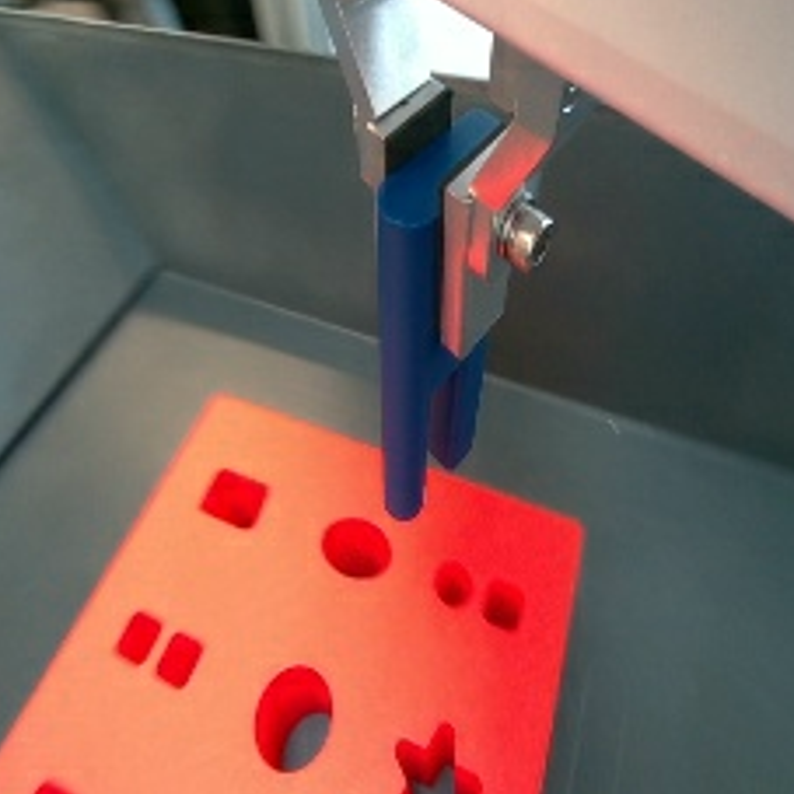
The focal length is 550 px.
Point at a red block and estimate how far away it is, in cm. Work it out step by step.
Location: (267, 589)
Opposite edges: (78, 621), (553, 703)
Span in pixels = √((553 - 78)² + (703 - 621)²) = 482 px
True span ≈ 23.3 cm
Distance from the camera = focal length × true span / span in pixels = 550 × 23.3 / 482 = 26.6 cm
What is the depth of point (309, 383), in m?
0.415
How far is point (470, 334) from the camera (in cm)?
14.2
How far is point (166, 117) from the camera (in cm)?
41.6
